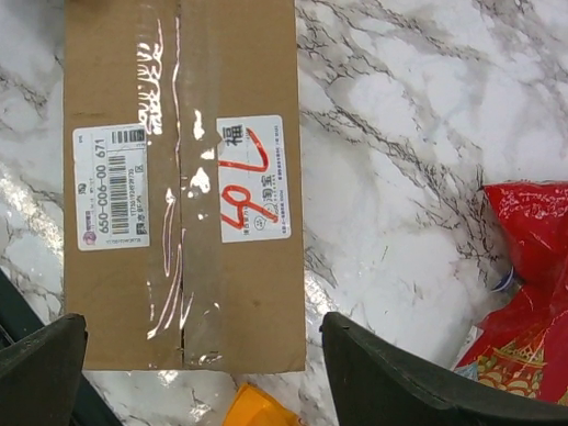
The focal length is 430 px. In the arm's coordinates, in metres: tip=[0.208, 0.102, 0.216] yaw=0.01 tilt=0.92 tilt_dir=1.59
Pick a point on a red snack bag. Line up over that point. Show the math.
Red snack bag: pixel (518, 357)
Going straight down, the gripper lands at: (214, 308)
Error right in the image ≈ 0.204 m
Error up in the image ≈ -0.037 m
Image right, in the arm's axes = (cos(yaw), sin(yaw)) = (cos(0.01), sin(0.01)) = (1.000, 0.010)
Image up, in the arm's axes = (-sin(yaw), cos(yaw)) = (-0.010, 1.000)
Move = error right * image right + error up * image up = 0.204 * (1.000, 0.010) + (-0.037) * (-0.010, 1.000) = (0.204, -0.035) m
New position = tip + move = (0.208, 0.102) + (0.204, -0.035) = (0.412, 0.067) m
Distance to move = sqrt(0.204^2 + (-0.035)^2) = 0.207 m
Already lined up (within 0.02 m)? 0.207 >= 0.02, so no
